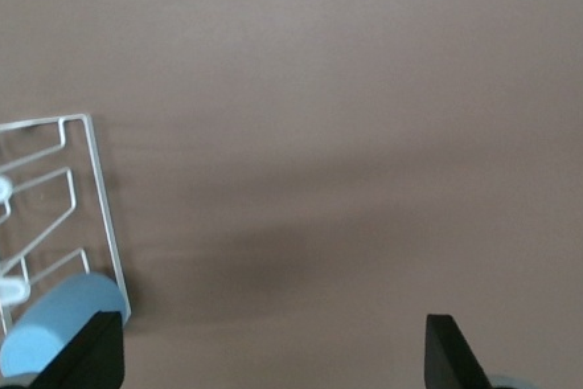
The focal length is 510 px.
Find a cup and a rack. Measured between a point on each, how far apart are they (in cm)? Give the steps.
Cup: at (58, 334), depth ≈ 40.4 cm
Rack: at (32, 204), depth ≈ 53.7 cm
Difference across the image ≈ 12.5 cm
Depth difference = 53.7 − 40.4 = 13.3 cm
Distance = √(difference across the image² + depth difference²) = √(12.5² + 13.3²) = 18.3 cm
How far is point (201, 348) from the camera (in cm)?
56.4
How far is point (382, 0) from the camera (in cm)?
51.8
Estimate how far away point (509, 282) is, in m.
0.563
